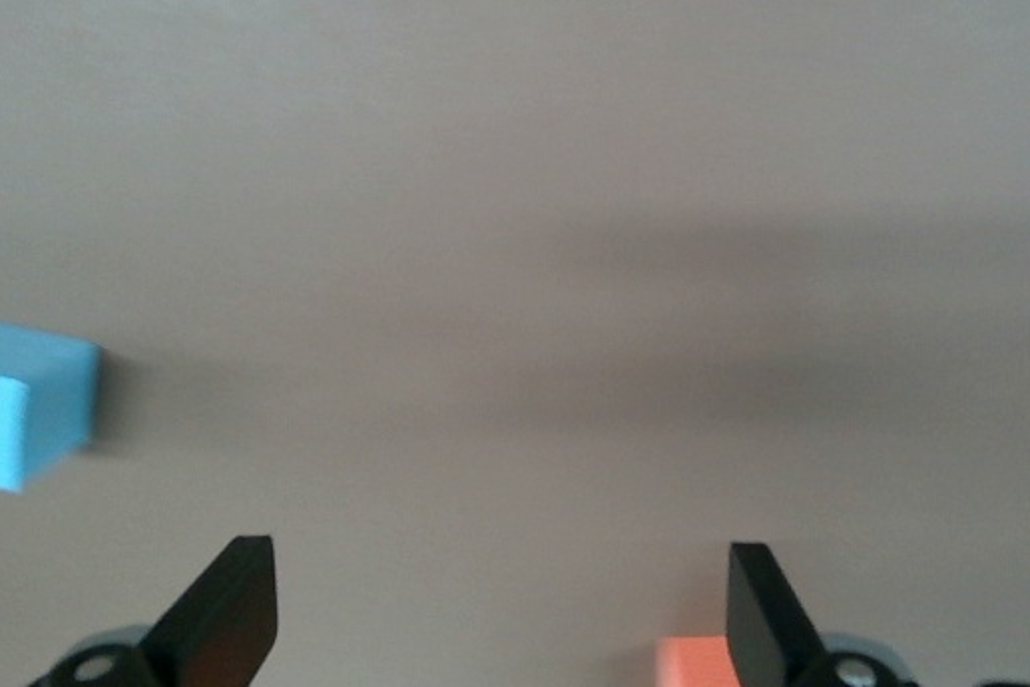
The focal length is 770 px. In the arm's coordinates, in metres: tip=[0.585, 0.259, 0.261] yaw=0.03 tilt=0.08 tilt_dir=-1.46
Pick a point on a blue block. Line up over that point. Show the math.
Blue block: pixel (2, 391)
Where the gripper would land: (530, 288)
Offset right in the picture ≈ -0.254 m
Offset up in the picture ≈ -0.033 m
Picture right, in the arm's axes = (cos(yaw), sin(yaw)) = (cos(0.03), sin(0.03)) = (1.000, 0.030)
Picture up, in the arm's axes = (-sin(yaw), cos(yaw)) = (-0.030, 1.000)
Move = offset right × picture right + offset up × picture up = -0.254 × (1.000, 0.030) + (-0.033) × (-0.030, 1.000) = (-0.253, -0.041) m
Target = tip + move = (0.585, 0.259) + (-0.253, -0.041) = (0.332, 0.218) m
Distance to move = √((-0.253)² + (-0.041)²) = 0.256 m
Lined up before moving (within 0.02 m)? 0.256 ≥ 0.02, so no
